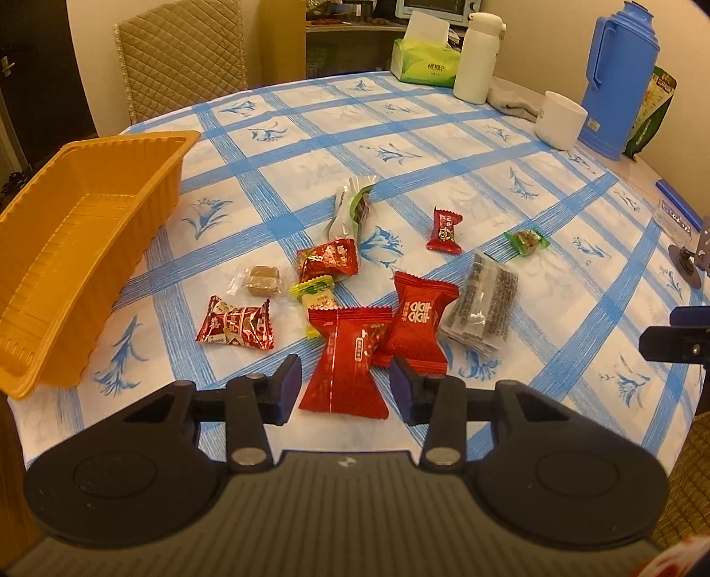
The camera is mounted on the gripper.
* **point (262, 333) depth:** 20.8 cm
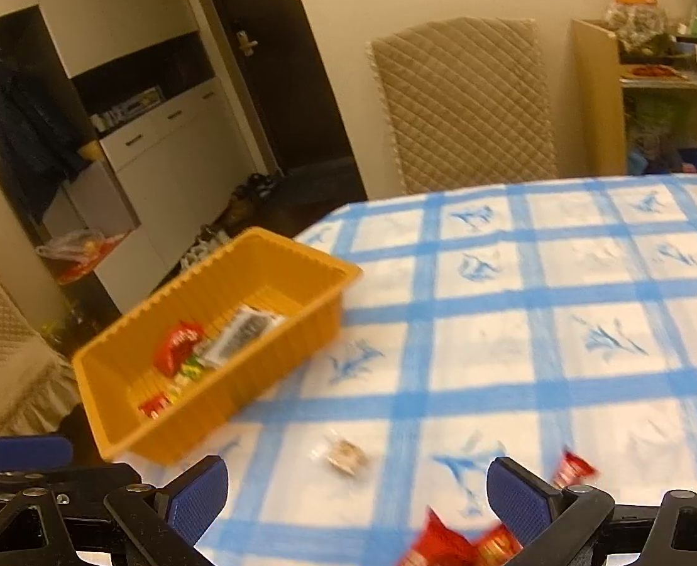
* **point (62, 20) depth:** 171.0 cm
